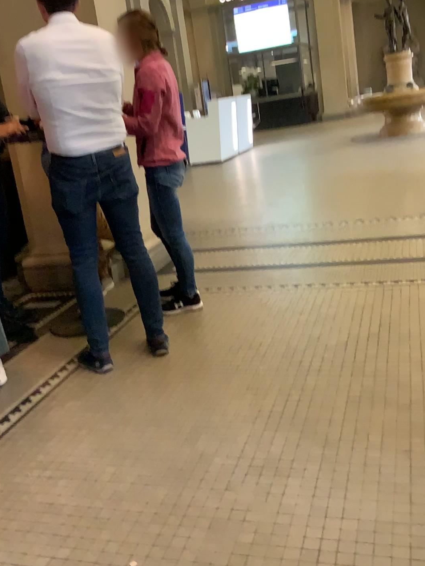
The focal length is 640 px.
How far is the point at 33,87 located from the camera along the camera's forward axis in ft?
8.73

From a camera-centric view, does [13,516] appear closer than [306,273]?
Yes

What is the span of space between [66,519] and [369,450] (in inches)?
37.6

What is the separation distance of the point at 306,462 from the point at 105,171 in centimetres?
152

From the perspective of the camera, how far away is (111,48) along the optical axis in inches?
108

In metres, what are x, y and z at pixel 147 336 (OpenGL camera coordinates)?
(-0.31, -0.25, -3.06)

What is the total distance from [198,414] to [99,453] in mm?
403

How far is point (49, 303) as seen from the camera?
404 centimetres

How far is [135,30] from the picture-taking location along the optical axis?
314 centimetres

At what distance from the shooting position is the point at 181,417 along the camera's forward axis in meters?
2.45

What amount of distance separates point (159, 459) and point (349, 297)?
5.46ft

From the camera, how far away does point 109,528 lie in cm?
187

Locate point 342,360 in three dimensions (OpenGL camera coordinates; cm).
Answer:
(55, -32, -273)

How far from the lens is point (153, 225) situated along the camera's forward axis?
3529mm

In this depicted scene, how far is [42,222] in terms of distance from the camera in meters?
4.55

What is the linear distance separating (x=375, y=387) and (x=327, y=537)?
860mm

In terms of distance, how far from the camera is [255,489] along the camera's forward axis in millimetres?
1952

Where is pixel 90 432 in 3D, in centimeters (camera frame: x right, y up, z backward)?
(-46, -56, -243)

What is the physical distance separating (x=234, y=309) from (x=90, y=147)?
1.26 m
